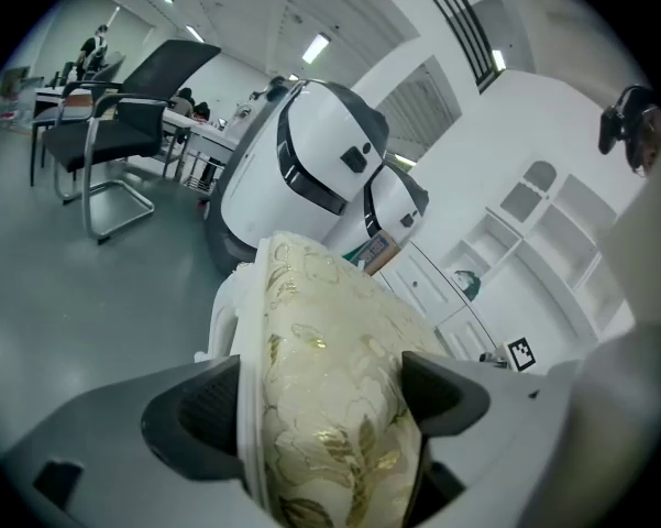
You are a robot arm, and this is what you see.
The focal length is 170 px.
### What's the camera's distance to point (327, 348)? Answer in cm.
approx. 7.3 centimetres

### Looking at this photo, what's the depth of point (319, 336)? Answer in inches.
approx. 3.0 inches

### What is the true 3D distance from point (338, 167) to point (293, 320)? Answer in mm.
approx. 780 millimetres

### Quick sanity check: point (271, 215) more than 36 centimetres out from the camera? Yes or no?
yes

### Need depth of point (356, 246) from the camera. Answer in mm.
approx. 1140 millimetres

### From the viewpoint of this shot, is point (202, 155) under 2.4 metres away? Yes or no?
yes

